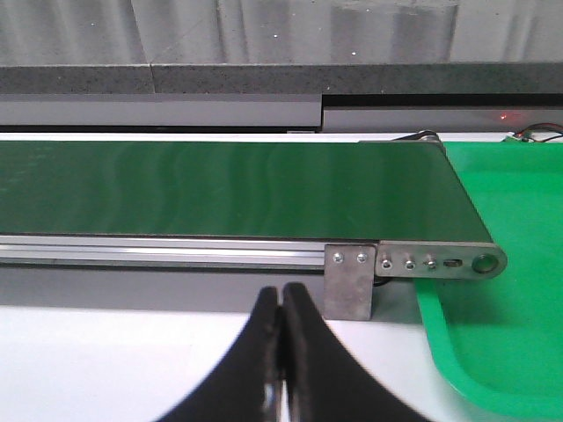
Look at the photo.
Prompt: Relative to the hand, does the green tray at <501, 299> fall on the left or right?
Response: The green tray at <501, 299>? right.

